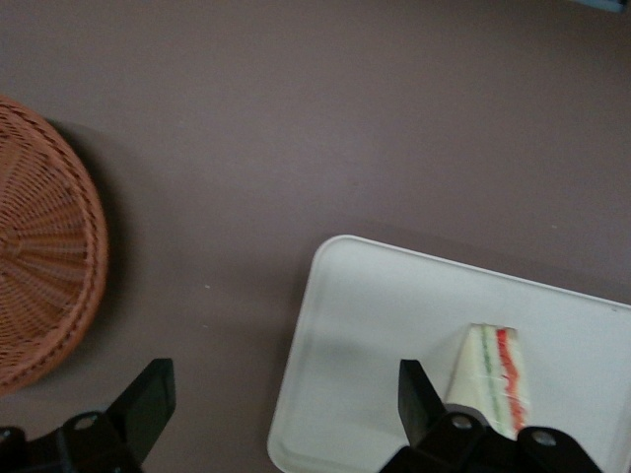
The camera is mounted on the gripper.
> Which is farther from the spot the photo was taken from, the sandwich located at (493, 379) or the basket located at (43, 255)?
The basket is deeper.
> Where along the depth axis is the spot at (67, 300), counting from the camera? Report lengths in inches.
I'd estimate 15.5in.
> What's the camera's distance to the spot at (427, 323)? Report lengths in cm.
The spot at (427, 323) sits about 40.5cm away.
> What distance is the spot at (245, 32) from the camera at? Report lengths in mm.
Estimated at 390mm.
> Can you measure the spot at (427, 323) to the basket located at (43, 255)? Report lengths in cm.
It comes to 40.7cm.
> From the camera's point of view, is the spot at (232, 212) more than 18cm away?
Yep
